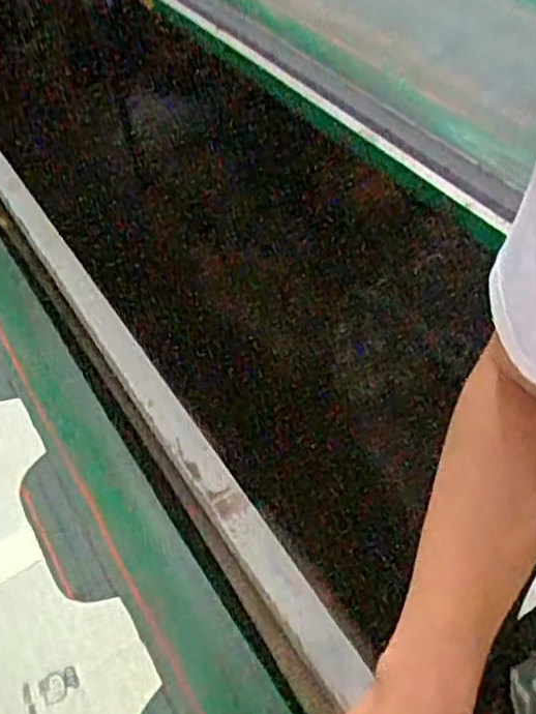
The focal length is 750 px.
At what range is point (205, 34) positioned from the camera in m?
1.358

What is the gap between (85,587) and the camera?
0.640m

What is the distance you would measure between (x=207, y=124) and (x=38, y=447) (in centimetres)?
86.7

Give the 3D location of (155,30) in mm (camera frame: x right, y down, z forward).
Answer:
(-211, -615, 1407)

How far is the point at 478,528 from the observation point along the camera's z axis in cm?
45.8

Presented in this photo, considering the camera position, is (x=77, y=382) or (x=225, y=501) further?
(x=77, y=382)

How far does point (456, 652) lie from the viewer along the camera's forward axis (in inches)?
16.83

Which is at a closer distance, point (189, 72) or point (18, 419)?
point (18, 419)

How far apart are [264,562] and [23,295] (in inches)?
18.96

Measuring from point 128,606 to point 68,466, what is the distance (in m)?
0.165

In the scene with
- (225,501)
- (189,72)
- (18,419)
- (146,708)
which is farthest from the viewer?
(189,72)

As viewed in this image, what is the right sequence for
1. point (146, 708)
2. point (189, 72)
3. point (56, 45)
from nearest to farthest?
point (146, 708) < point (189, 72) < point (56, 45)

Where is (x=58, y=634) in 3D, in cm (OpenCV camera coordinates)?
(-16.9, 22.4, 61.2)

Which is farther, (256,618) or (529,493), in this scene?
(256,618)

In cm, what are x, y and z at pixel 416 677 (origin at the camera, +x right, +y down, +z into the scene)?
(8.5, 18.3, 42.6)

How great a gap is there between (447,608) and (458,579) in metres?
0.018

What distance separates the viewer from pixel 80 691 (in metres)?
0.579

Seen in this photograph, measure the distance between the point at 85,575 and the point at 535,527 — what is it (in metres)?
0.384

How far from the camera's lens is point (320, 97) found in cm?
106.2

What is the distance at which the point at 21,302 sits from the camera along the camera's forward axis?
920 millimetres

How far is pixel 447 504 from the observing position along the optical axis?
470 millimetres

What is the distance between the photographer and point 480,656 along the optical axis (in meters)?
0.425
